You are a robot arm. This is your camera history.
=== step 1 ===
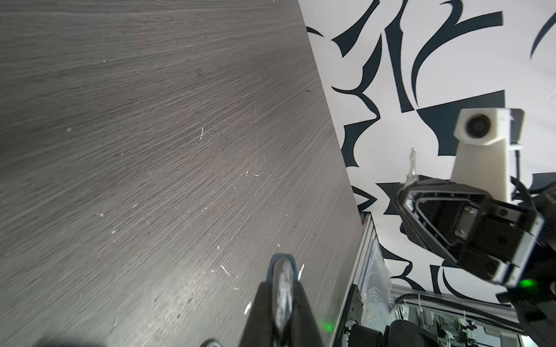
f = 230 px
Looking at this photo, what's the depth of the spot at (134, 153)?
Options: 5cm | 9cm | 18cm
18cm
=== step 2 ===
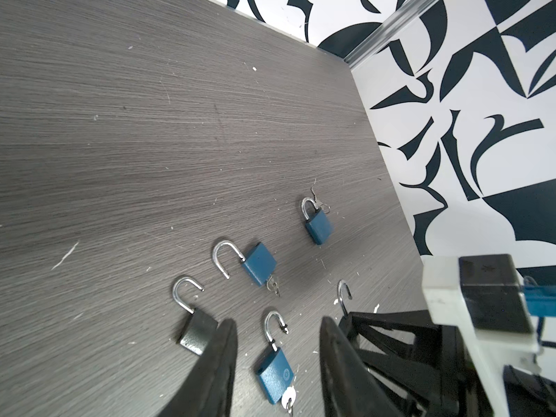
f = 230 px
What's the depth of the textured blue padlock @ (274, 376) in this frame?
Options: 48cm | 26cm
26cm
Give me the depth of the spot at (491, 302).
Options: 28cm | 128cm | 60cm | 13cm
13cm
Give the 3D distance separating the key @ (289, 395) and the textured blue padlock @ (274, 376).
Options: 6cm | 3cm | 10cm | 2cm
3cm
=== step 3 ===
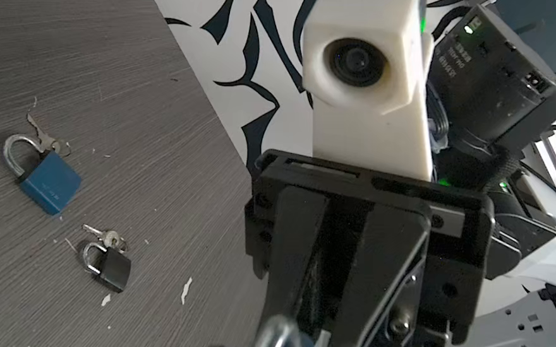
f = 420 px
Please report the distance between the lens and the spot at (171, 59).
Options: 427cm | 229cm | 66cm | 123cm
66cm
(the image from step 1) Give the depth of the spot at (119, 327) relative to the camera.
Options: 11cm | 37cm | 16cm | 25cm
16cm
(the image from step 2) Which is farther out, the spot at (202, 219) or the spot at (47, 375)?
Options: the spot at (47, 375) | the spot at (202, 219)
the spot at (202, 219)
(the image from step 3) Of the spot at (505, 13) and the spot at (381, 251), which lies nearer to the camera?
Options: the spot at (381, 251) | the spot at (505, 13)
the spot at (381, 251)
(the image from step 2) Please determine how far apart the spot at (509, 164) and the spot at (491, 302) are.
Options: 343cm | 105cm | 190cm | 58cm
58cm
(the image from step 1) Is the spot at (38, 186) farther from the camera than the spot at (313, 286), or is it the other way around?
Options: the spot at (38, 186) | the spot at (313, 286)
the spot at (313, 286)
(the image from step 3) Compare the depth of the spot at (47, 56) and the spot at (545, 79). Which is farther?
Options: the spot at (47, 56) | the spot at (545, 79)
the spot at (47, 56)
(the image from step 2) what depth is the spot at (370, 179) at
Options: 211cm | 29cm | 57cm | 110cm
57cm
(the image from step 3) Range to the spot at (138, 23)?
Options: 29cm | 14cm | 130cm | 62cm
62cm
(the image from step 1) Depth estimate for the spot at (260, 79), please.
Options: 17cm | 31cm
31cm
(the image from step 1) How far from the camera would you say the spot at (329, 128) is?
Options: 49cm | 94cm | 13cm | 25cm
49cm
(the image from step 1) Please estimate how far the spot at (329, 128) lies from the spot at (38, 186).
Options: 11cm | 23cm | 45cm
45cm
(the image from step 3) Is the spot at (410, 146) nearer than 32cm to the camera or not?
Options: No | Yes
Yes
